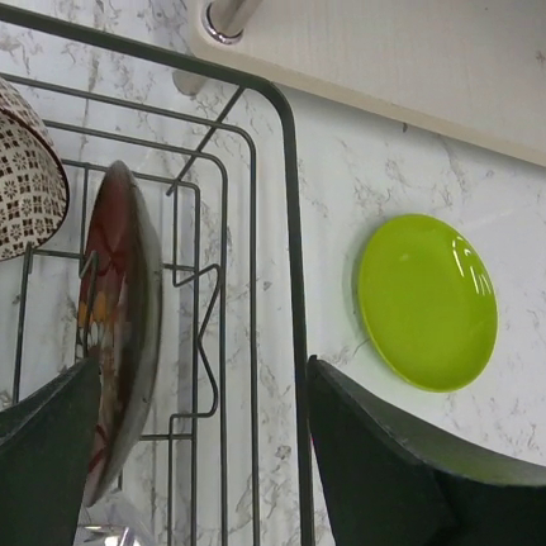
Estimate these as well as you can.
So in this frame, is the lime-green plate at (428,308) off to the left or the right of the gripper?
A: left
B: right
B
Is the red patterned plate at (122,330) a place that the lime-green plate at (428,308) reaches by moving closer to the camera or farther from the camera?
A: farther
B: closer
B
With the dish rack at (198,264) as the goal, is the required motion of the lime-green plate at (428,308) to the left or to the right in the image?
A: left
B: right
A
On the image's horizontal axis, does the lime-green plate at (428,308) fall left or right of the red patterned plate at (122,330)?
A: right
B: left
A
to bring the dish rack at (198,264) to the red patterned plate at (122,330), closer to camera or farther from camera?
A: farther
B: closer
B
